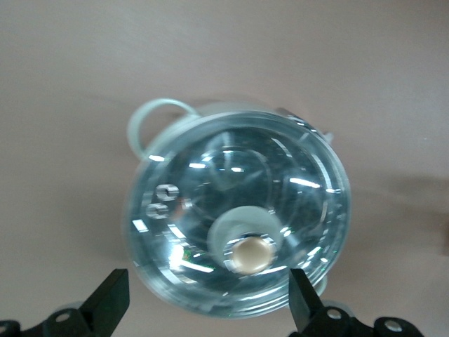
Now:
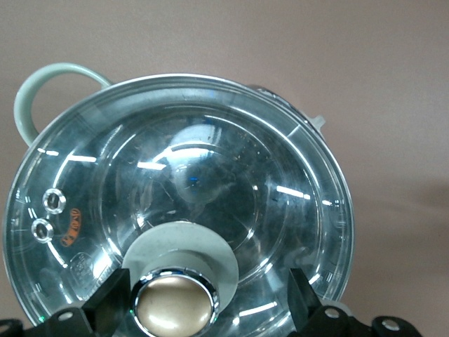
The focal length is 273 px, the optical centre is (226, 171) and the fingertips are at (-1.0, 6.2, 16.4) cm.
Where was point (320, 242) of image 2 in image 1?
[325, 219]
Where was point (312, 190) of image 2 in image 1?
[320, 182]
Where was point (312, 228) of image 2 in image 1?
[318, 209]
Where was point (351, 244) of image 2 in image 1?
[347, 221]
